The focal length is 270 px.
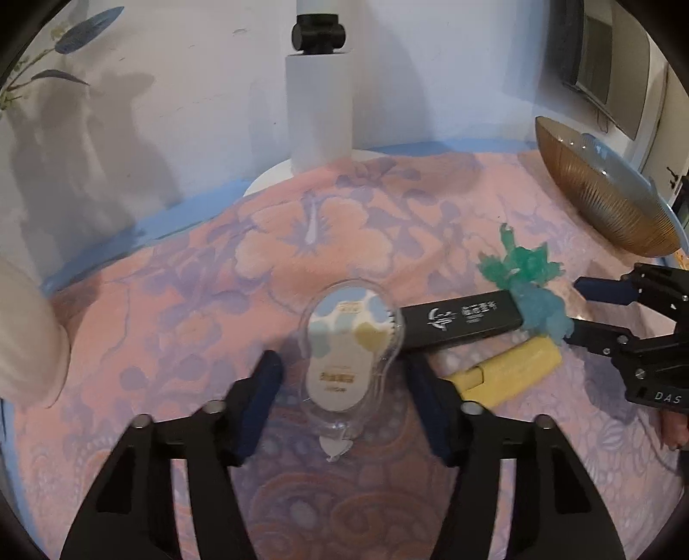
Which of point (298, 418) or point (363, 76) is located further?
point (363, 76)

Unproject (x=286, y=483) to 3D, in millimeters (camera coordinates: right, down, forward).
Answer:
(-23, 82, 87)

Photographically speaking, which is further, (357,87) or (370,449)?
(357,87)

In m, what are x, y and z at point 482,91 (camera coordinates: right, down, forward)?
(0.202, -0.281, 0.262)

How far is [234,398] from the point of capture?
80mm

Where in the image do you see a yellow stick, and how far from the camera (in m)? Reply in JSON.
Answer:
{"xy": [508, 372], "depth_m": 0.100}

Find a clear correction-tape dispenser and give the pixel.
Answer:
[351, 344]

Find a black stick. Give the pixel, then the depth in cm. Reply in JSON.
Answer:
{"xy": [461, 322], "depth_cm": 12.2}

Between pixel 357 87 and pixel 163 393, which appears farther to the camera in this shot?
pixel 357 87

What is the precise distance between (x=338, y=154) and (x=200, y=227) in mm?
115

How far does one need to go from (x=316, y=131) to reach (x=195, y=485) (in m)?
0.195

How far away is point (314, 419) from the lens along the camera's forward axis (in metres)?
0.103

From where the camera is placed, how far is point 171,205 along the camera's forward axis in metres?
0.224

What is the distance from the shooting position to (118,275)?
0.141 metres

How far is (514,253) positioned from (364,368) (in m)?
0.107

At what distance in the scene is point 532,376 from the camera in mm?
100

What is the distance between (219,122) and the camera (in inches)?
7.45

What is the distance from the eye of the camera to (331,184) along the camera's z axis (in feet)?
0.571

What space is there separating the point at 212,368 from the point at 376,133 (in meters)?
0.285

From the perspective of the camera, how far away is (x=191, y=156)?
199 mm
